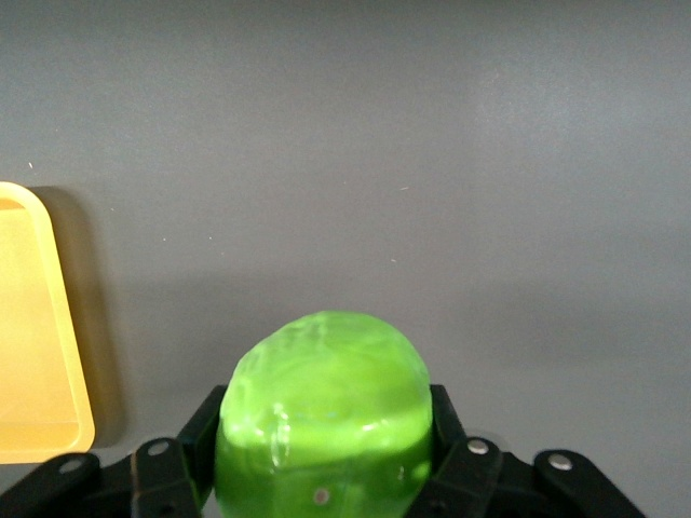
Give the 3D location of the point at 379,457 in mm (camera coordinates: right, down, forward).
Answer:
(8, 50, 106)

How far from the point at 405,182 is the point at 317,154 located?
0.077m

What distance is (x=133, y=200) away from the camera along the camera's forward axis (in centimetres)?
36.5

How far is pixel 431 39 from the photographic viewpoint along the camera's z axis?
13.02 inches

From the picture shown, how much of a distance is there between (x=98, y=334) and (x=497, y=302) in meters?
0.371

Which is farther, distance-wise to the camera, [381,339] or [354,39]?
[354,39]

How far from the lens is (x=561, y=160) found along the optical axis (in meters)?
0.345

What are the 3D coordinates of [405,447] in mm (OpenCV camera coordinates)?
(15, 49, 110)

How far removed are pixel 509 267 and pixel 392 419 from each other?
11.36 inches

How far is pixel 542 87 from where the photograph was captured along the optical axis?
334mm

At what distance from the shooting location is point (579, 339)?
375 millimetres

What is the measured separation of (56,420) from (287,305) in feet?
0.862

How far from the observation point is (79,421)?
387 millimetres

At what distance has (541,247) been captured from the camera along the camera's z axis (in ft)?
1.181

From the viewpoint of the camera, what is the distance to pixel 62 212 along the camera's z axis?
370 mm

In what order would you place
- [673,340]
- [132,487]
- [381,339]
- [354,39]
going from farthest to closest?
1. [673,340]
2. [354,39]
3. [381,339]
4. [132,487]

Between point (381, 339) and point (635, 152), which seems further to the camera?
point (635, 152)

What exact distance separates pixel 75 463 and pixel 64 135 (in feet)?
1.143

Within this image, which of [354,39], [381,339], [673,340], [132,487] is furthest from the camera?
[673,340]

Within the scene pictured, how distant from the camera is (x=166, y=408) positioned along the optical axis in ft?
1.328

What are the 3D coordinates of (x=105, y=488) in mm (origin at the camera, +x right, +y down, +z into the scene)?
(-60, 56, 102)

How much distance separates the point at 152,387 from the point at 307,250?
204mm

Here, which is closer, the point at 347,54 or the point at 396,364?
the point at 396,364
